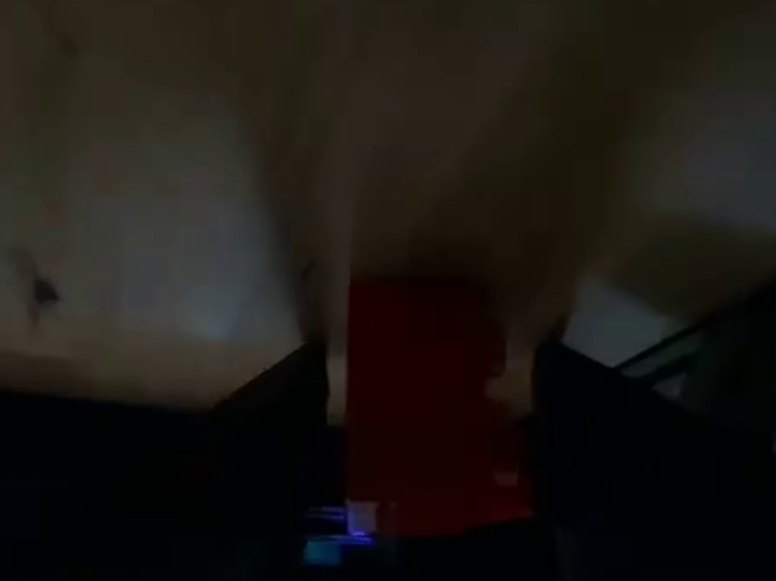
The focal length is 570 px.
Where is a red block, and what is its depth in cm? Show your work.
Pixel: (416, 407)
Opposite edges: (433, 280), (439, 534)
Size in pixels = sqrt((439 - 433)^2 + (534 - 280)^2) = 254 px
True size ≈ 3.7 cm
Distance = focal length * true size / size in pixels = 570 * 3.7 / 254 = 8.3 cm
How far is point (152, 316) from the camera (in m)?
0.100
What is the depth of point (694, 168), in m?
0.068
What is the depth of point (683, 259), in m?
0.084
